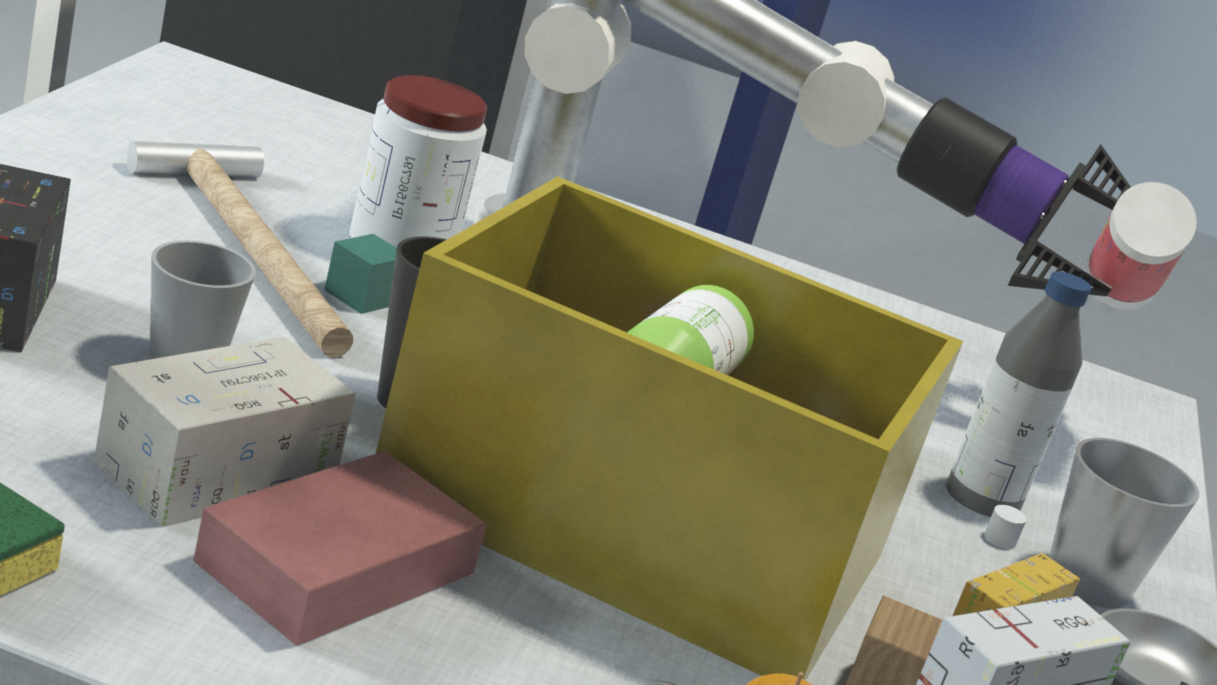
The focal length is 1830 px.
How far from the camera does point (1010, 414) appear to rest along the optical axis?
132.6 cm

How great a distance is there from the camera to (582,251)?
4.164 feet

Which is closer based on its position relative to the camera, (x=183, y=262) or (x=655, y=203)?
(x=183, y=262)

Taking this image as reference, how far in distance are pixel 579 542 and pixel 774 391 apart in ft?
0.673

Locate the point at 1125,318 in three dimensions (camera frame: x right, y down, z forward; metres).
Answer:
(1.314, -0.061, 4.652)

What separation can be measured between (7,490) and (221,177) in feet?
1.705

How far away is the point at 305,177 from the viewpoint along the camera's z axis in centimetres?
159.4

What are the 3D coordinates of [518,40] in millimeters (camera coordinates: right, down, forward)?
(-139, -467, 2827)

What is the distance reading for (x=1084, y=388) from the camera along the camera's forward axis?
1632mm

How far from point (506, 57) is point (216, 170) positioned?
3.730ft

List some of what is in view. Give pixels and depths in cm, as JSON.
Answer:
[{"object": "box", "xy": [219, 425], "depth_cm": 106.4}]

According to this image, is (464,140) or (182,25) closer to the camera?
(464,140)

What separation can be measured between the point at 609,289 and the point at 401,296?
0.147 m

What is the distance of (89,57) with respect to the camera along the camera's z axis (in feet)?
14.374

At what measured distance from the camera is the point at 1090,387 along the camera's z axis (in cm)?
163.7

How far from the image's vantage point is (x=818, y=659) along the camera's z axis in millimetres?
1128

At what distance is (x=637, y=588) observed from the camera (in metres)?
1.110

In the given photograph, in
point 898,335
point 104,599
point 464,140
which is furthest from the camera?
point 464,140
